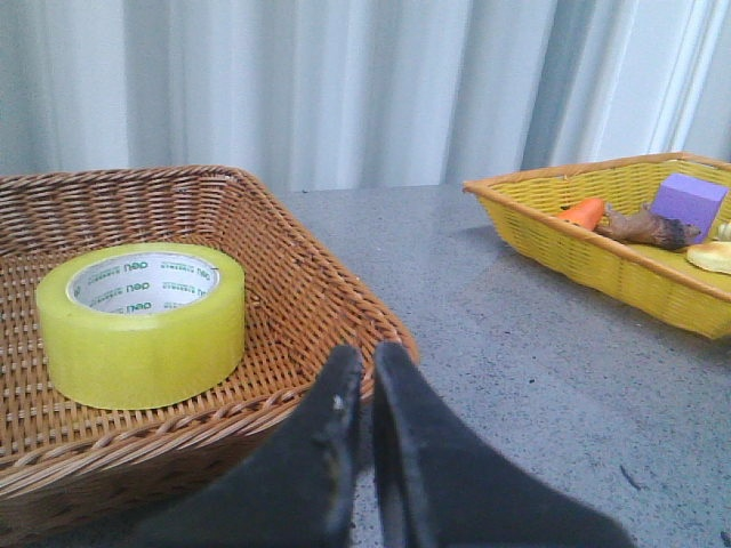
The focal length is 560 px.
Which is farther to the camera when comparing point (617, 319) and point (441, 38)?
point (441, 38)

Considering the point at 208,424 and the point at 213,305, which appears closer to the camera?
the point at 208,424

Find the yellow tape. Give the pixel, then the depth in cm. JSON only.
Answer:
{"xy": [143, 323], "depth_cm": 28.8}

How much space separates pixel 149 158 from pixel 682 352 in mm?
569

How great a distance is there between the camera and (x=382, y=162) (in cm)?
77.8

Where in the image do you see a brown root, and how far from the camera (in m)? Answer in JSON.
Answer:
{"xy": [645, 226], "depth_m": 0.606}

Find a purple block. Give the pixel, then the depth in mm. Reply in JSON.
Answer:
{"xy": [688, 202], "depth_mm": 621}

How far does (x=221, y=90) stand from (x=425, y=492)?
660 mm

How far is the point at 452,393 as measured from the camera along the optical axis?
360mm

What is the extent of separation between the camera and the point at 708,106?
0.86 meters

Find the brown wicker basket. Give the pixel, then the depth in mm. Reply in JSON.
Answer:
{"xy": [310, 287], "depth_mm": 365}

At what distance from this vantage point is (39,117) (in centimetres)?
59.9

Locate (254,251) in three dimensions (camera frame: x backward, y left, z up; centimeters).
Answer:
(-43.9, 8.8, 0.0)

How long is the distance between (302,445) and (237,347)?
0.904ft

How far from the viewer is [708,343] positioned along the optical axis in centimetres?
45.0

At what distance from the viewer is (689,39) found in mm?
805

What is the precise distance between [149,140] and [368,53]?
0.28 meters

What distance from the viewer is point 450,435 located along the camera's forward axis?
0.248ft

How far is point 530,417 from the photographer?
13.69 inches

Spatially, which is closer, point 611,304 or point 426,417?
point 426,417

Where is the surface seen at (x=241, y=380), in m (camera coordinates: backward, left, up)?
(-0.331, 0.073, -0.076)
